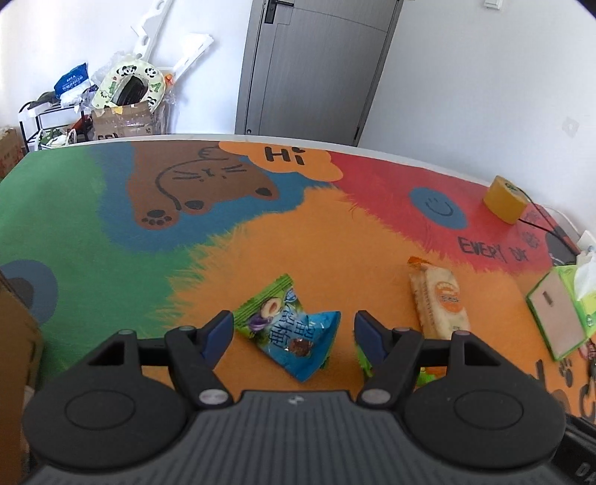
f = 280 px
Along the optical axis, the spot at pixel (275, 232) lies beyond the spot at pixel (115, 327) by nine centimetres.
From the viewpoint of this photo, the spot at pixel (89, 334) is fourteen centimetres away.
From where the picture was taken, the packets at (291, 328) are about sixteen centimetres away.
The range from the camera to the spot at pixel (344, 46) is one hundred thirty-four centimetres.
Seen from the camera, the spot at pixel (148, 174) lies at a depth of twenty-seven centimetres.
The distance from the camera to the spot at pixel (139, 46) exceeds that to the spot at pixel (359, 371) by eighty-nine centimetres.
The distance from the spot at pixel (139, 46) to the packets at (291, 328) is one hundred seventy-two centimetres.
